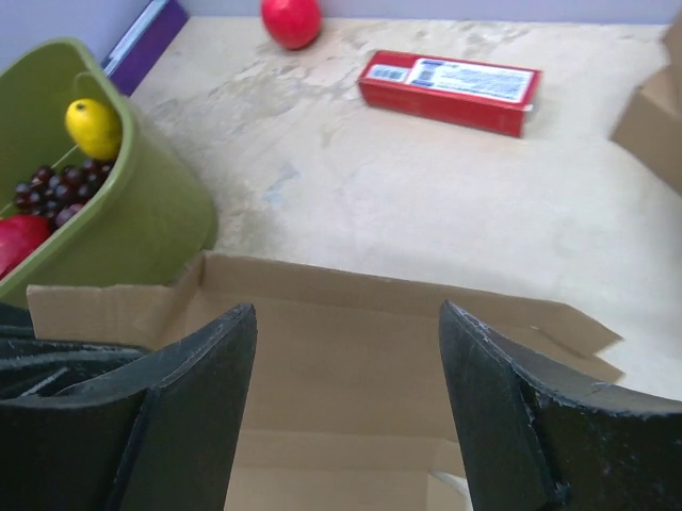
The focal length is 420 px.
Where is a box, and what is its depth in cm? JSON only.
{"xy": [476, 95], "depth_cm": 40.7}
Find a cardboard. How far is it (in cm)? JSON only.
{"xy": [647, 130], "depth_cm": 35.1}
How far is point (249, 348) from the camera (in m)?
0.14
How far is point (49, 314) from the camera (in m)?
0.18
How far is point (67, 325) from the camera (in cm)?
18.3
